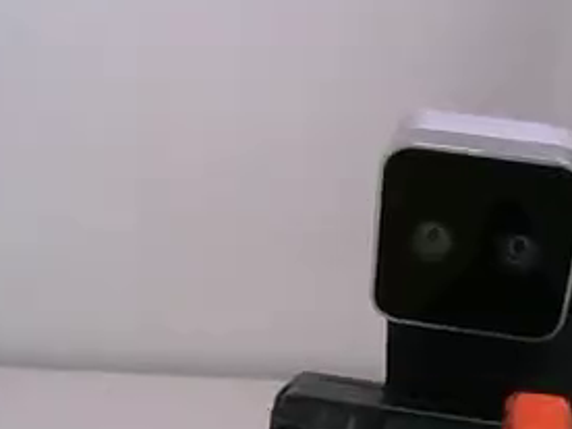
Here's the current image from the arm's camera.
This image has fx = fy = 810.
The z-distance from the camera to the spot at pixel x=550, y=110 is 86.8 centimeters.
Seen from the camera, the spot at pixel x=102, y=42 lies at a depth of 84.2 centimeters.
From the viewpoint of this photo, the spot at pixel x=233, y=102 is 86.3 centimeters away.
